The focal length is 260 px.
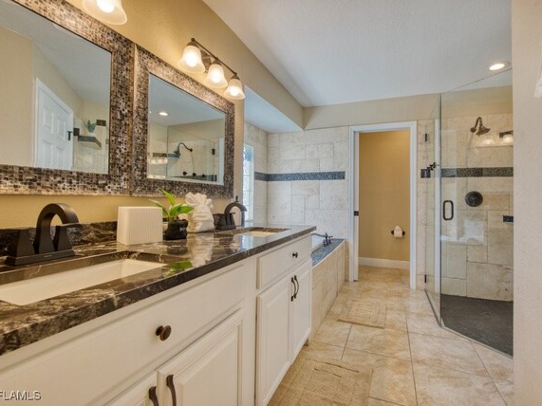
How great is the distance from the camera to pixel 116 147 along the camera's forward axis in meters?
1.20

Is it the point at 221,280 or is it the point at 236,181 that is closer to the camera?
the point at 221,280

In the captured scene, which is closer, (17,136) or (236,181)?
(17,136)

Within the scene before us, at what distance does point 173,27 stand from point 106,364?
1664 millimetres

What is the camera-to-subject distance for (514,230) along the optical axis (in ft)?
3.44

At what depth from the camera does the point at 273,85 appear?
9.10 feet

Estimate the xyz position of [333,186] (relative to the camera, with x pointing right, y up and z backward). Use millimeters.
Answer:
(866, 227, -3555)

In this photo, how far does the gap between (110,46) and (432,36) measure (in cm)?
227

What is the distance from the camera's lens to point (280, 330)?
1383 mm

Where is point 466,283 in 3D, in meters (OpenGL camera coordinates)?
(2.20, -0.90, -2.86)

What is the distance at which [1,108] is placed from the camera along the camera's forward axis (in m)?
0.85

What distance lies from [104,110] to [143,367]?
1.05 m

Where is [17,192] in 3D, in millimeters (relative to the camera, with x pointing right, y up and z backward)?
(-839, 36, -886)

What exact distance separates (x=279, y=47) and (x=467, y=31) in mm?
1475

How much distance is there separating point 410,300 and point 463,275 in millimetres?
665

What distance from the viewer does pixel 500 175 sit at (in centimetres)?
273

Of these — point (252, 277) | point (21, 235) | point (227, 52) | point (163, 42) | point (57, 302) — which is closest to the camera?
point (57, 302)

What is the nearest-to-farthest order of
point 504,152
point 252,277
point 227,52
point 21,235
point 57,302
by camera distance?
point 57,302 < point 21,235 < point 252,277 < point 227,52 < point 504,152

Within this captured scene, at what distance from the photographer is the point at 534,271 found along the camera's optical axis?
91cm

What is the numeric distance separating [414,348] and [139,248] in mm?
2049

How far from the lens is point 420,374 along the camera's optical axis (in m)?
1.64

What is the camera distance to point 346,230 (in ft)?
11.5

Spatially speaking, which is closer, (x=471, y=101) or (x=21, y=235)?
(x=21, y=235)
